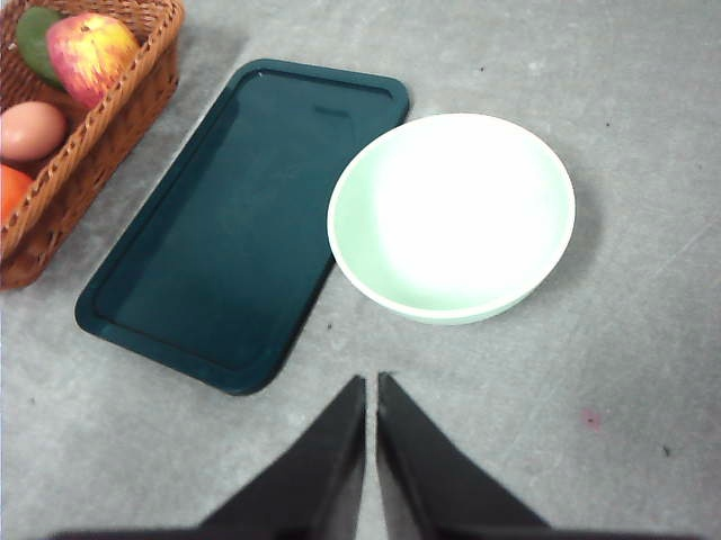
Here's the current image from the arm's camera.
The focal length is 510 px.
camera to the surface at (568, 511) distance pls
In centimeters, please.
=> 25.4 cm
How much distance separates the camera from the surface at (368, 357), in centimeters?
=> 31.2 cm
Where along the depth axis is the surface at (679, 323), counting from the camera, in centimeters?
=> 28.5 cm
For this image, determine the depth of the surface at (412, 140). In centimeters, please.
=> 32.9 cm
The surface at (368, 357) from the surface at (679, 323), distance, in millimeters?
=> 177 mm
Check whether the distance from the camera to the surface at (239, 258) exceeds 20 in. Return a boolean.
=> False
